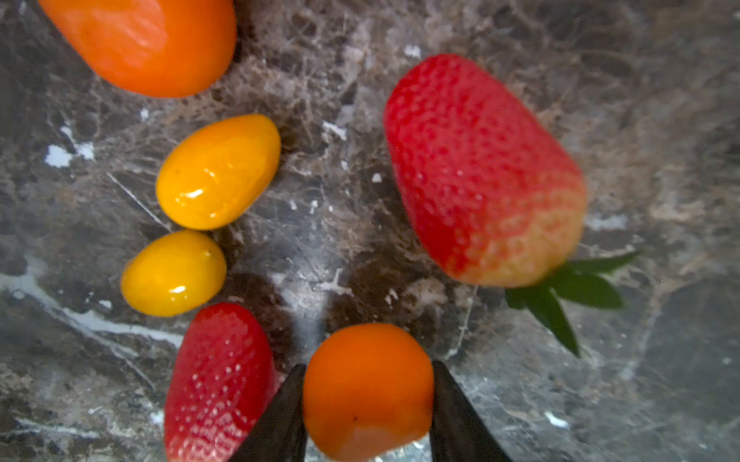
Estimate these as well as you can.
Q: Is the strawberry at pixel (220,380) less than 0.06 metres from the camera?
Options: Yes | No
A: No
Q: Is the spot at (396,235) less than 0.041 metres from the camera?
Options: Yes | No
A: No
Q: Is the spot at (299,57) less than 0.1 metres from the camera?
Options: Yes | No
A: Yes
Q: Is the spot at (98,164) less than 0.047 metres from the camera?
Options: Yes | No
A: No
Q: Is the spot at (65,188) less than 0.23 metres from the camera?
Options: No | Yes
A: Yes
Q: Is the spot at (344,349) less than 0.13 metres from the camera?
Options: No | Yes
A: Yes
